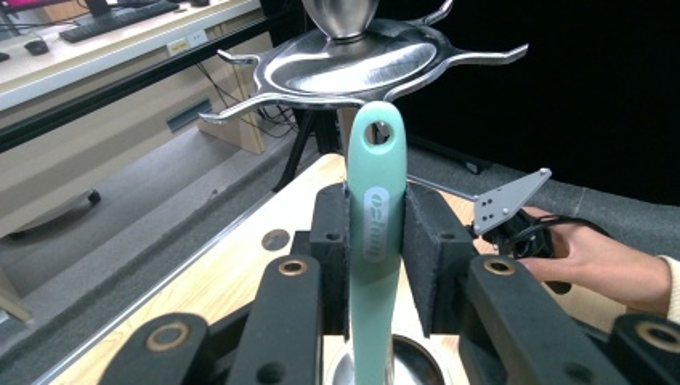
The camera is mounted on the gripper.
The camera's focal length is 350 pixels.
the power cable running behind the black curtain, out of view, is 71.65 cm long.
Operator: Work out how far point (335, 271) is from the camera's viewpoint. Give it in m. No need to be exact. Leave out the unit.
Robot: 0.08
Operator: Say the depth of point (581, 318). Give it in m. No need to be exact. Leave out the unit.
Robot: 0.44
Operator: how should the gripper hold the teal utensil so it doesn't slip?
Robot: keep the jaws firmly closed on both flat sides of the handle.
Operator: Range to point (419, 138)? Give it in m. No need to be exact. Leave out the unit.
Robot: 1.60
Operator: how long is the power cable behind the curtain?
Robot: 71.65 cm
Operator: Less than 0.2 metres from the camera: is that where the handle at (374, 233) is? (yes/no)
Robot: yes
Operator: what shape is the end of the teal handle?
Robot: it's rounded at the end.
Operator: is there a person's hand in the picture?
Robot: yes, on the right
